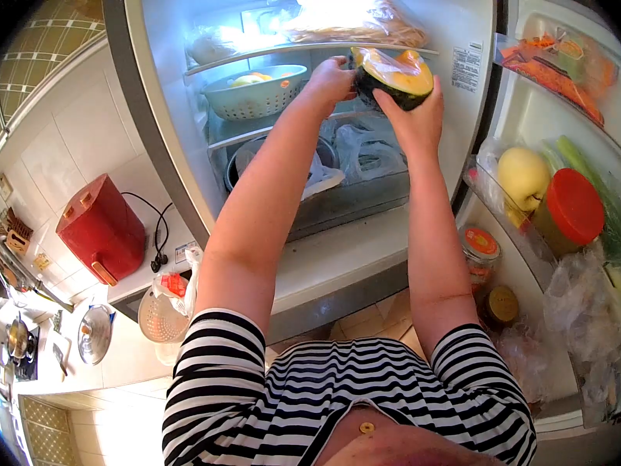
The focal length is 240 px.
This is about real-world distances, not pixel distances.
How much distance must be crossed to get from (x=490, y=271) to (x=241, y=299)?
0.414m

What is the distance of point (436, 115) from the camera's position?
10.56 inches

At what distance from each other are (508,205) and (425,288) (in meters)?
0.175

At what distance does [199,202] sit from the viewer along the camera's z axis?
271 millimetres

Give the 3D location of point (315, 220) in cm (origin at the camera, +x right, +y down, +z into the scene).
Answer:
(1.1, -2.8, 53.2)

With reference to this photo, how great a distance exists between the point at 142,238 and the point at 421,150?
32.99 inches

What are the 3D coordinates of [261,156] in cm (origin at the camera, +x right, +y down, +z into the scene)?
(-5.6, -8.9, 26.1)

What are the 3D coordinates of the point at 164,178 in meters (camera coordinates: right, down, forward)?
(-0.164, -0.064, 0.227)

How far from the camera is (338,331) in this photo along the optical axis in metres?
1.384

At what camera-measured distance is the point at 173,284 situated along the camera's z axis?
0.568 metres

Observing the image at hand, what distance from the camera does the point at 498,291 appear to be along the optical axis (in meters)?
0.319

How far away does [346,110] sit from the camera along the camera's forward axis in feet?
1.271

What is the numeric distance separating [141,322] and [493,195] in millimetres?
844

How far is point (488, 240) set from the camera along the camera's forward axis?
0.357 meters

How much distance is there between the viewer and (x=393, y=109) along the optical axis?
0.923 ft

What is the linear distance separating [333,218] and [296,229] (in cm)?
9.4

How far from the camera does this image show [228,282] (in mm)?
241
